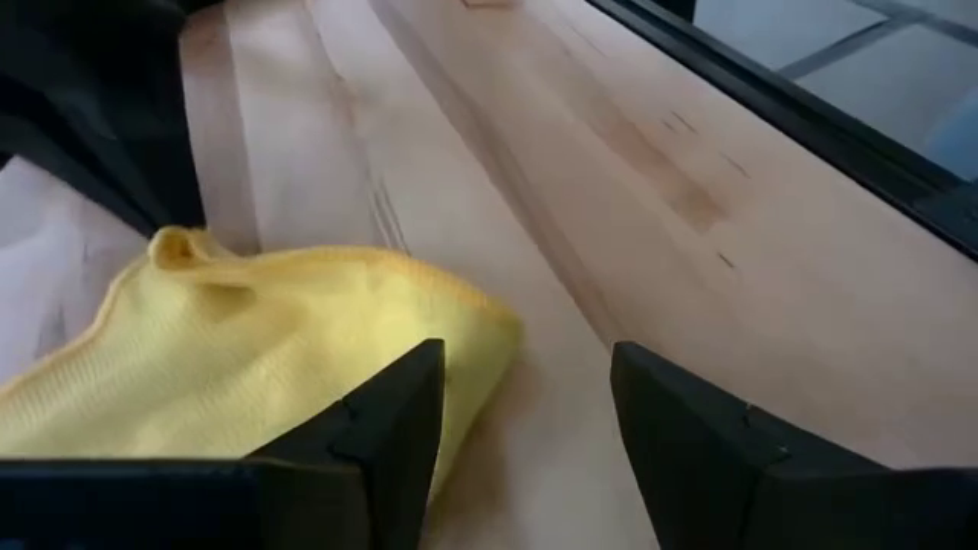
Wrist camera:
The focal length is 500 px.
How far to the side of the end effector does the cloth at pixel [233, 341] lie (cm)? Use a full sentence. I need to move sideways to line up with the cloth at pixel [233, 341], and the move is 8.9 cm left.
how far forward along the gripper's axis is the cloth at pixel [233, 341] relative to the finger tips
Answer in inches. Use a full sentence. In the pointing direction, the distance still to close between the jaws and the cloth at pixel [233, 341] is 1.4 in.
